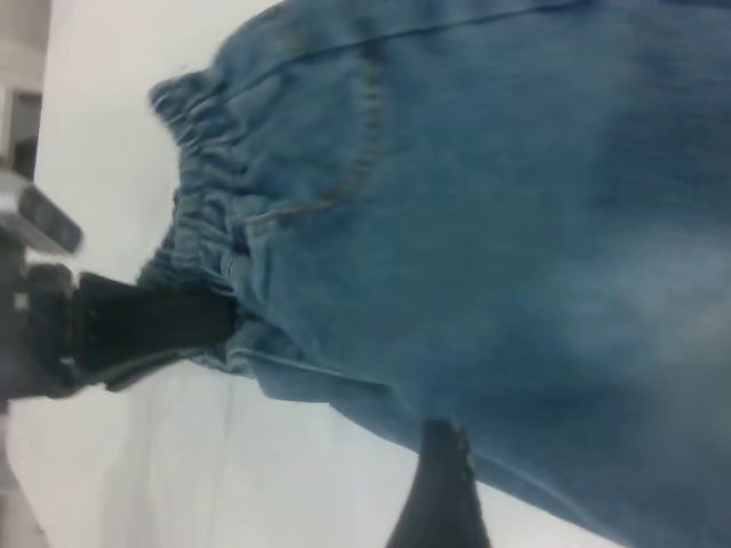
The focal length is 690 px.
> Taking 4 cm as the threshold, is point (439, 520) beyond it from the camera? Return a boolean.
true
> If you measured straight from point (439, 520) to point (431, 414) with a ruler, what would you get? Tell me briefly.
~14 cm
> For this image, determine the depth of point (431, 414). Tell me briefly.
About 23 cm.
